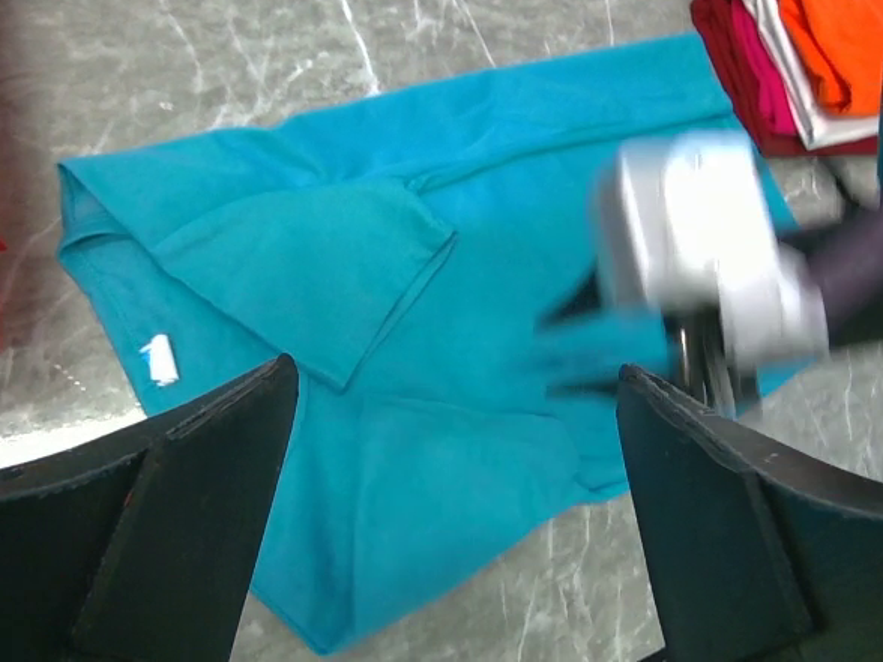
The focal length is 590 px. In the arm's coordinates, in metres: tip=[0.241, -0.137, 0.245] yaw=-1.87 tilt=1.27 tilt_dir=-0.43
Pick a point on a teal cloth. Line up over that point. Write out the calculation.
Teal cloth: pixel (388, 240)
Spot straight below the gripper: (320, 463)
Offset right in the picture: about 0.027 m
Offset up in the picture: about 0.149 m
Picture right, in the arm's axes = (cos(yaw), sin(yaw)) = (cos(-1.87), sin(-1.87)) = (-0.295, -0.956)
Picture up, in the arm's axes = (-sin(yaw), cos(yaw)) = (0.956, -0.295)
Move = offset right * picture right + offset up * picture up = 0.027 * (-0.295, -0.956) + 0.149 * (0.956, -0.295) = (0.134, -0.070) m
Goal = tip + move = (0.241, -0.137) + (0.134, -0.070) = (0.375, -0.207) m
Distance to move = sqrt(0.134^2 + (-0.070)^2) = 0.151 m
Lined up before the move (within 0.02 m)? 0.151 >= 0.02, so no
